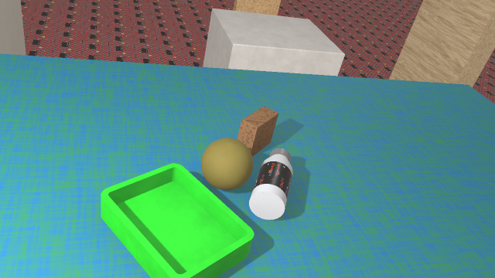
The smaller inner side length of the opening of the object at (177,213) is 0.09 m.
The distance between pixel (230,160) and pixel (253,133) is 0.09 m.
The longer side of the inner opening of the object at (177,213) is 0.13 m.
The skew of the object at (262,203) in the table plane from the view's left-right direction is 77 degrees.
